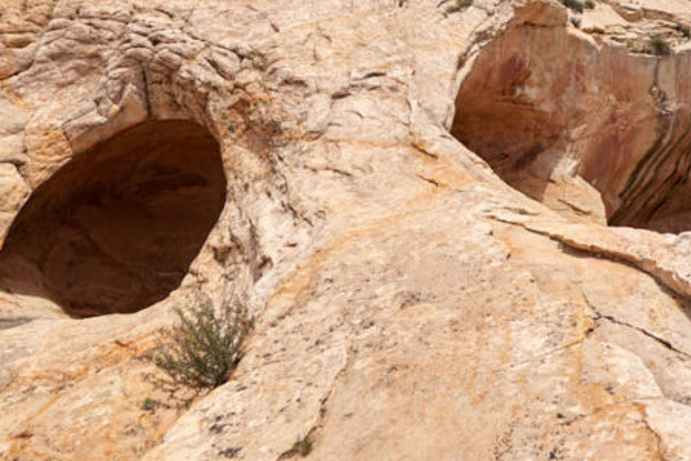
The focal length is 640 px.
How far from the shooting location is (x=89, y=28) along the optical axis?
32.1 ft

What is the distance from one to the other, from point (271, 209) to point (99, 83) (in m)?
3.62

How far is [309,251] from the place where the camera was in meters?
6.75

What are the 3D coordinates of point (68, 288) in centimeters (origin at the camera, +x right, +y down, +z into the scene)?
(-391, 72, 1107)

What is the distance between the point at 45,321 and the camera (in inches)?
335

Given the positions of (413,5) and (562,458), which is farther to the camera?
(413,5)

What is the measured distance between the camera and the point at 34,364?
7.31m

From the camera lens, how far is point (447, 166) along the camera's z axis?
7715 millimetres

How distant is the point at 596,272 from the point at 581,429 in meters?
1.77

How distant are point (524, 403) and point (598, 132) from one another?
10.8m

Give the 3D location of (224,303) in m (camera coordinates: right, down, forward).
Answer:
(-1.02, 0.62, 6.56)

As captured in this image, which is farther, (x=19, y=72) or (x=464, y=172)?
(x=19, y=72)

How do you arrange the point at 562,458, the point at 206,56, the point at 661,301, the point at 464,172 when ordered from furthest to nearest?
the point at 206,56, the point at 464,172, the point at 661,301, the point at 562,458

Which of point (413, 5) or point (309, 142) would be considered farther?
point (413, 5)

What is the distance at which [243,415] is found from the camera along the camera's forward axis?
5.11 meters

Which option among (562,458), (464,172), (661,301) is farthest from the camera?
(464,172)

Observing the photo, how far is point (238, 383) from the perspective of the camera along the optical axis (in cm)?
547

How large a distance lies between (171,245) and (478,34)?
686cm

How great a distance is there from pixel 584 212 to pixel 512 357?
28.9 feet

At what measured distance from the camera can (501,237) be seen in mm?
6006

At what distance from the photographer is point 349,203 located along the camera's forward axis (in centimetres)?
728

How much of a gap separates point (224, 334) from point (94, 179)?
7.48 meters

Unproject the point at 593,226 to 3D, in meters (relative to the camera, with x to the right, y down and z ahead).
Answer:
(2.47, -0.02, 6.05)
